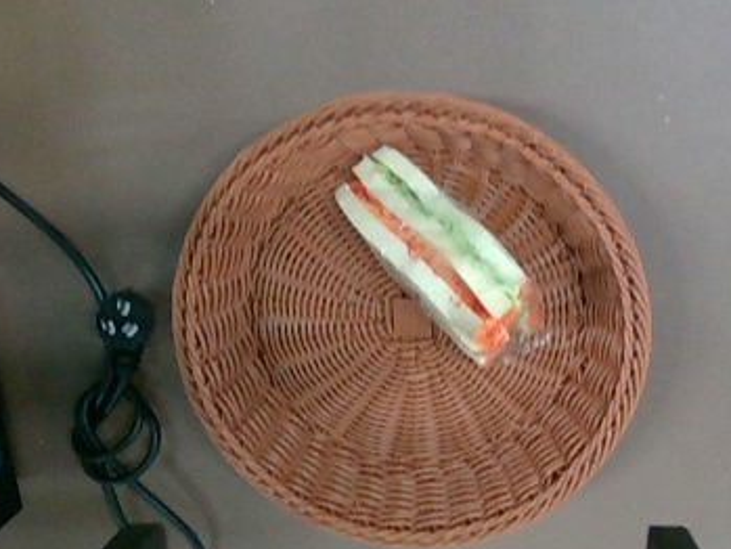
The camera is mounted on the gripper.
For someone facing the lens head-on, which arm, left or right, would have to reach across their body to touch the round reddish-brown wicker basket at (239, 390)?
left

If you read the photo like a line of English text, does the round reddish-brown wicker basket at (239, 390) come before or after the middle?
before

